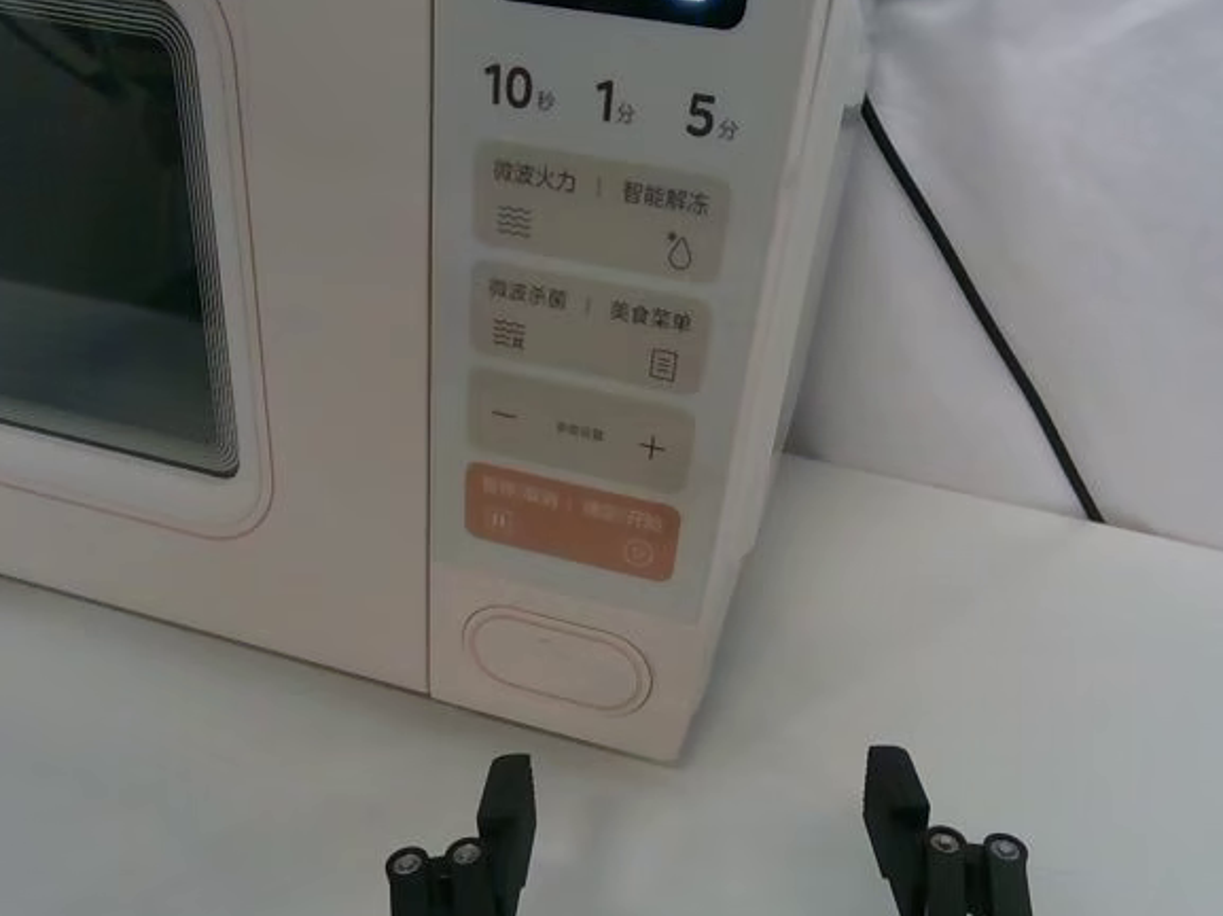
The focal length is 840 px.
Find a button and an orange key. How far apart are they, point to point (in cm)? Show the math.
Button: pixel (554, 660), depth ≈ 24.3 cm
Orange key: pixel (571, 526), depth ≈ 22.1 cm
Offset in the image plane ≈ 4.0 cm
Depth offset = 24.3 − 22.1 = 2.2 cm
Total distance = √(offset in the image plane² + depth offset²) = √(4.0² + 2.2²) = 4.6 cm
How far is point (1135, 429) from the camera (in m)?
0.452
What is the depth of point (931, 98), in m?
0.412
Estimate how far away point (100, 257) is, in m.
0.227
